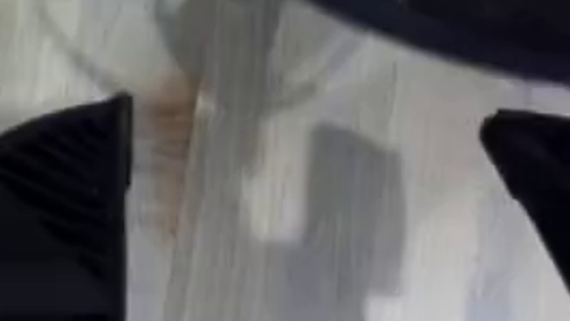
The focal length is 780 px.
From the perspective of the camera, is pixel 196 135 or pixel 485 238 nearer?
pixel 196 135

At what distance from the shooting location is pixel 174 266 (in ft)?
1.158

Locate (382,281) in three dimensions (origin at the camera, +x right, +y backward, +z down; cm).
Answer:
(4.2, -37.3, 5.3)

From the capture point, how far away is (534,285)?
15.25 inches

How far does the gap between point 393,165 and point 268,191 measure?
59 mm

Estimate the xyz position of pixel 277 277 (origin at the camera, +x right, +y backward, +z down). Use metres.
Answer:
(-0.004, -0.362, 0.052)

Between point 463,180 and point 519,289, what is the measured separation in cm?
5.3

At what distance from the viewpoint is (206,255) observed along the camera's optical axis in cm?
35.6

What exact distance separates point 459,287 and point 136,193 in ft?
0.496

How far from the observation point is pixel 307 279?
14.38 inches

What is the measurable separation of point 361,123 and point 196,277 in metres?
0.104

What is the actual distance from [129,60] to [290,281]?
0.404 ft

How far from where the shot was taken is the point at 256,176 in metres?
0.363

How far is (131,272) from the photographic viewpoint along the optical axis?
0.347 m

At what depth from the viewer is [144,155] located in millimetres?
352

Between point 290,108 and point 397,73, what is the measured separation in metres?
0.054

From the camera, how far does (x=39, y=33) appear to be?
13.64 inches

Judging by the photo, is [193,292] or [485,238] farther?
[485,238]

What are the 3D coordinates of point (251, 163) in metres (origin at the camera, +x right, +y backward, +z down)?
(-0.016, -0.363, 0.001)

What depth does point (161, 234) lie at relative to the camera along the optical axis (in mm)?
352
